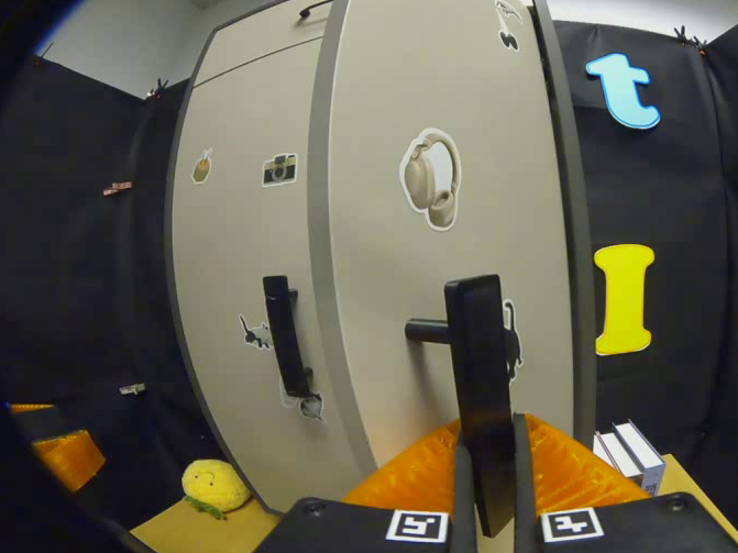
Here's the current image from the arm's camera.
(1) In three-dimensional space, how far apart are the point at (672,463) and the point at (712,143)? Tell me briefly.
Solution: The point at (672,463) and the point at (712,143) are 97.0 cm apart.
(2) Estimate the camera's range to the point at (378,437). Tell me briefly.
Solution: The distance between the lens and the point at (378,437) is 11.6 cm.
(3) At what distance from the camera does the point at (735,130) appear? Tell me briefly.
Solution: The depth of the point at (735,130) is 45.7 cm.
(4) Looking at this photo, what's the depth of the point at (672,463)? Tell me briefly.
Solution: The point at (672,463) is at a depth of 46.3 cm.
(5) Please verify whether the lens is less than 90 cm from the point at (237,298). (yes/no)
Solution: Yes
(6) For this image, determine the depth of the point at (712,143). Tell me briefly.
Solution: Along the camera's viewing axis, the point at (712,143) is 53.7 cm out.
